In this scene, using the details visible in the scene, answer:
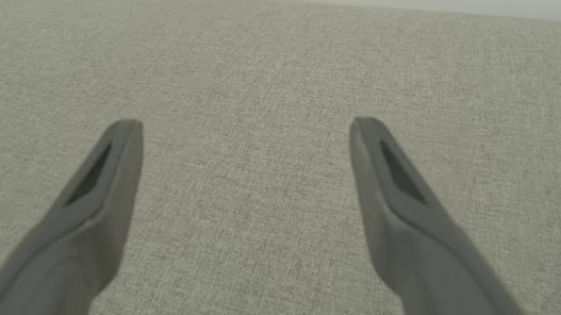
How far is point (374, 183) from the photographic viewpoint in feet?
0.299

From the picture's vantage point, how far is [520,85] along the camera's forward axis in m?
0.277

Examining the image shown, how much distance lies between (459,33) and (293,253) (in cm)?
19.4

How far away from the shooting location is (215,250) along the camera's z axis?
0.216 metres

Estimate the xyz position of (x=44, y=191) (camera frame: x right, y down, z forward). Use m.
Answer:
(-0.110, 0.015, 0.242)

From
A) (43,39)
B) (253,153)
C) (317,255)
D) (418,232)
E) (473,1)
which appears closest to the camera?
(418,232)

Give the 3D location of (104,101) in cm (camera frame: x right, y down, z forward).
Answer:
(-9.7, -3.1, 28.4)

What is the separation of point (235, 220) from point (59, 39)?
0.663 feet

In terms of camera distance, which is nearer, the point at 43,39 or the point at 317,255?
the point at 317,255

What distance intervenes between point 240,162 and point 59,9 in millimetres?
233

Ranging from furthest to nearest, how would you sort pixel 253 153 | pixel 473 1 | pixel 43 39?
pixel 473 1 → pixel 43 39 → pixel 253 153

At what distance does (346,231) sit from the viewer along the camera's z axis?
218mm

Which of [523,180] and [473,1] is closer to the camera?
[523,180]

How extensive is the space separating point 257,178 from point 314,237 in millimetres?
40

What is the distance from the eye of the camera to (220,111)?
273 millimetres

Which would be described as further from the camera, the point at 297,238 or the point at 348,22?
the point at 348,22

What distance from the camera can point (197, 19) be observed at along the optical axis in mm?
354

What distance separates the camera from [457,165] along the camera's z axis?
238 mm

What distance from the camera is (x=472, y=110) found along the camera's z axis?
0.263 m

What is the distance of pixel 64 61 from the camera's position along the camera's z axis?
31.6 cm

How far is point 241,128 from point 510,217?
0.127 meters

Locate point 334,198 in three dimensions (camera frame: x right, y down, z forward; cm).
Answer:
(2.3, 1.7, 22.9)

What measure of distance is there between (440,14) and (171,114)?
0.200 metres
